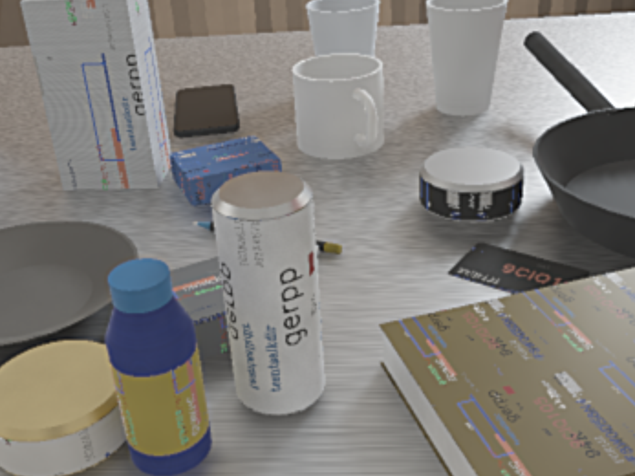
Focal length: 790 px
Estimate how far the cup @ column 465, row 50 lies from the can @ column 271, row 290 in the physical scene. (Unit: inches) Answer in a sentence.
That's roughly 19.4 inches.
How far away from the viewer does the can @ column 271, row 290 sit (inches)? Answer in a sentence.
I'd estimate 16.1 inches.
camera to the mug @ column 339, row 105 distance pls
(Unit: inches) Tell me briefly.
About 29.4 inches.
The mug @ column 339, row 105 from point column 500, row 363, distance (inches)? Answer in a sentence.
I get 14.6 inches.
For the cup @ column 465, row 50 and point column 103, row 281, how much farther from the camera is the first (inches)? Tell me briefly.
9.1 inches.
